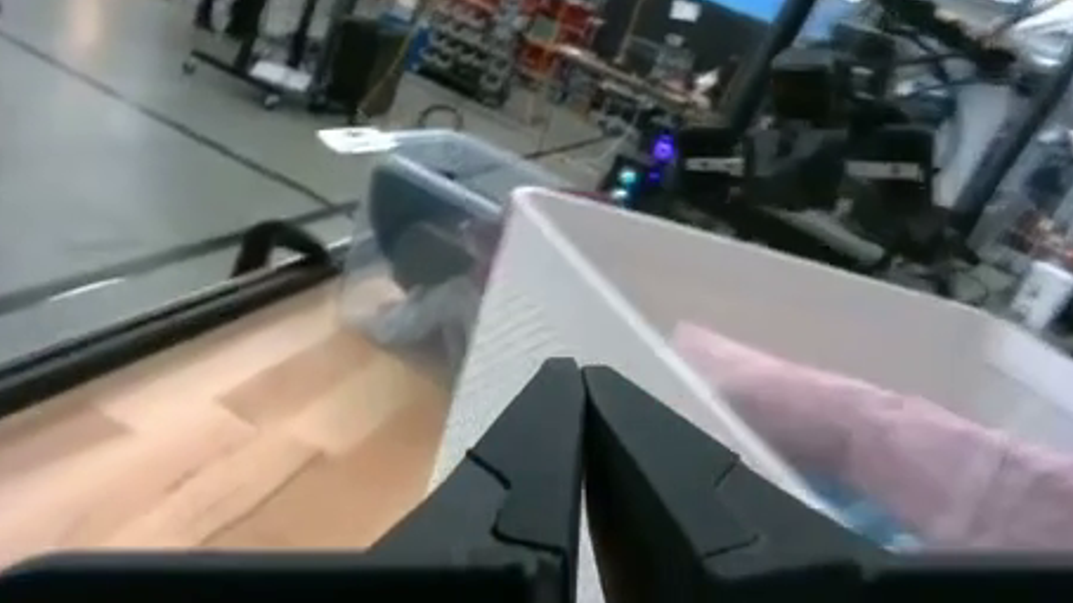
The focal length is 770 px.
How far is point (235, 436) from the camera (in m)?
0.436
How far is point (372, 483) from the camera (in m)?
0.441
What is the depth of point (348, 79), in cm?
442.6
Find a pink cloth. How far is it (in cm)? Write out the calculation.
Location: (979, 490)
Edge pixels: (910, 528), (956, 414)
Size in the image = sqrt((956 - 910)**2 + (528 - 414)**2) = 123 px
True size ~ 3.9 cm
Distance from the camera = focal length * true size / size in the image = 770 * 3.9 / 123 = 24.4 cm
